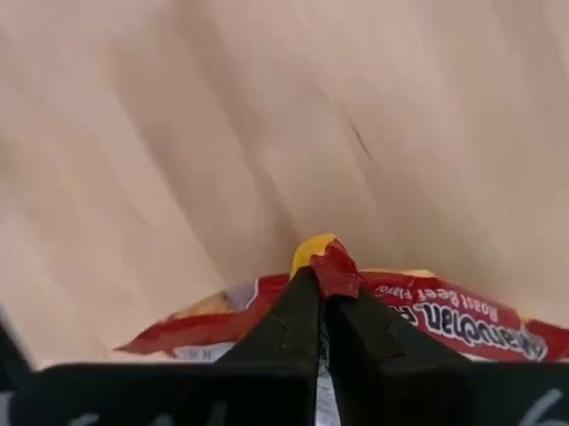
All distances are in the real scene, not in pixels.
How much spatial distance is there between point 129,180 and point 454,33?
6.29 inches

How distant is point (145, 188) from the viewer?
190mm

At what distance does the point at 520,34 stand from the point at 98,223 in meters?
0.210

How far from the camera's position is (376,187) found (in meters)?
0.170

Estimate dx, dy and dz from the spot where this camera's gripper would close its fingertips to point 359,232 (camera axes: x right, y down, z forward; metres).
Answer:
(0.024, -0.010, 0.067)

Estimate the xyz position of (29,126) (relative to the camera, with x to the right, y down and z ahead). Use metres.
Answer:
(-0.130, -0.044, 0.194)

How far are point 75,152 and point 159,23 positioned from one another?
7.7 centimetres

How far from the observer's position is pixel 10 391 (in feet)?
0.789

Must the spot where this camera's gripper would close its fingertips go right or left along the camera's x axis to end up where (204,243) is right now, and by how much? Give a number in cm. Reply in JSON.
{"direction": "left", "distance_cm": 5.1}

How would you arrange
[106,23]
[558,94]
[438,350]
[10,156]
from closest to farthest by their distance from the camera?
1. [438,350]
2. [558,94]
3. [106,23]
4. [10,156]

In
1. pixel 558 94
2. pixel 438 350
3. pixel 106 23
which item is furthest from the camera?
pixel 106 23

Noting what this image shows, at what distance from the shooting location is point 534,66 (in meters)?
0.148

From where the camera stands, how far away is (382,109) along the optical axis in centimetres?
16.2

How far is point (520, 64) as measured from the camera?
0.489ft

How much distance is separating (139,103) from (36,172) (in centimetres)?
7.1

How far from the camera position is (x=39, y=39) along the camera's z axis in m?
0.182

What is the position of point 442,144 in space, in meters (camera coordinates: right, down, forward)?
(0.067, -0.029, 0.161)

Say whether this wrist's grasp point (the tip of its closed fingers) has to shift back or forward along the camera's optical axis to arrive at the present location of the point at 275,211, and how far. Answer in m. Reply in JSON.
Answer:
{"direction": "forward", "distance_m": 0.072}

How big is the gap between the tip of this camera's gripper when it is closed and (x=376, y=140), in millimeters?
81

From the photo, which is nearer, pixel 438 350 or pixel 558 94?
pixel 438 350

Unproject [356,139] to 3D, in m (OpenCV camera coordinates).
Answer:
(0.031, -0.032, 0.167)

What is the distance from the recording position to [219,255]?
0.628 ft

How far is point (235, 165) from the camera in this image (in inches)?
7.05

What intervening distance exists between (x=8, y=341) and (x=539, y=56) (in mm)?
313

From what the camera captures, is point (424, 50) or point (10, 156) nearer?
point (424, 50)

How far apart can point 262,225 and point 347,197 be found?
0.043m
